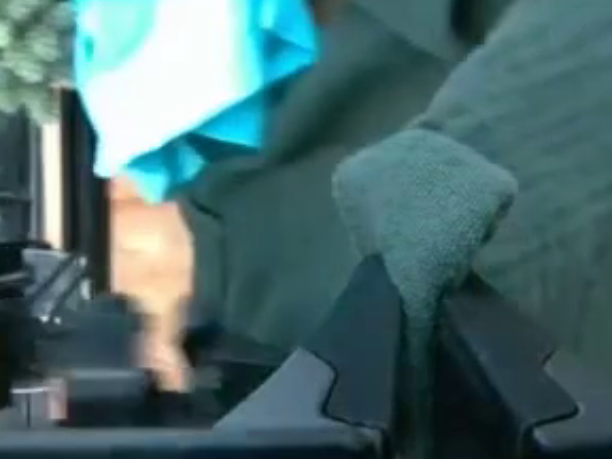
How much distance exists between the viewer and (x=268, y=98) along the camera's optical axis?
0.362 m

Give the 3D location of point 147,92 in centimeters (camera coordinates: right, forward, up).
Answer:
(-8.7, 38.1, 7.6)

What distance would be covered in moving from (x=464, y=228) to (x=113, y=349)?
0.807 ft

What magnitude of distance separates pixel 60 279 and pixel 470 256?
2.020ft

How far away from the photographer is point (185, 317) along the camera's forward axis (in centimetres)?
39.5

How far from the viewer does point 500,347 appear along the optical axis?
72 millimetres

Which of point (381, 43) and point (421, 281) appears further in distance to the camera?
point (381, 43)

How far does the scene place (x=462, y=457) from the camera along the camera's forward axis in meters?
0.078

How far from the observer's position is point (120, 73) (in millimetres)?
419

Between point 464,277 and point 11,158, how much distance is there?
352.7 centimetres

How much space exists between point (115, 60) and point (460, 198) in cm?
37.0

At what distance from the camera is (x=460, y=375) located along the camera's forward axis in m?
0.077

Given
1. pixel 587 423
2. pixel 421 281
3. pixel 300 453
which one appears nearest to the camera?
pixel 300 453

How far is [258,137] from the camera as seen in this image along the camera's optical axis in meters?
0.369

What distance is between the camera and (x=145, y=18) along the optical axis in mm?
401

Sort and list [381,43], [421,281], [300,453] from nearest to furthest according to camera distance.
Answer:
[300,453] < [421,281] < [381,43]

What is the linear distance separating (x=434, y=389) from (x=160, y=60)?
31.7 centimetres

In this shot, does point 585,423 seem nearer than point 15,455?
No

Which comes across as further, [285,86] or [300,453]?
[285,86]

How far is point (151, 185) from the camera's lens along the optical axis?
0.470 meters

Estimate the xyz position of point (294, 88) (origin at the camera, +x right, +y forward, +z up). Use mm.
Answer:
(-6, 357, 74)

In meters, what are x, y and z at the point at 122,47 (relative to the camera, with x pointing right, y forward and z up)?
(-0.113, 0.423, 0.112)
